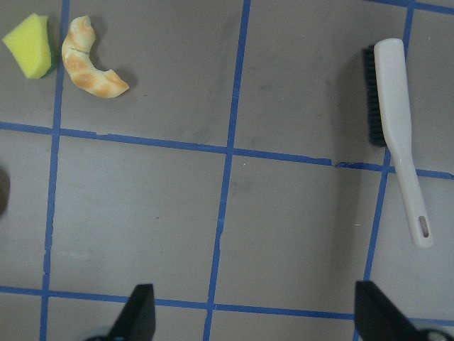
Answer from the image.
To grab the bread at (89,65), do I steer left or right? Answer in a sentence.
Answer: The bread at (89,65) lies to the gripper's left.
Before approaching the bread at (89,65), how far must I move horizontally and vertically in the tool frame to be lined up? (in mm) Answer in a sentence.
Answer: Aligning the claw with the bread at (89,65) in the end effector's frame takes 200 mm left and 173 mm up.
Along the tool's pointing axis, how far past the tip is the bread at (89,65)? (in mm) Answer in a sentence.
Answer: Along the tool axis, the bread at (89,65) sits beyond the tool tip by 295 mm.
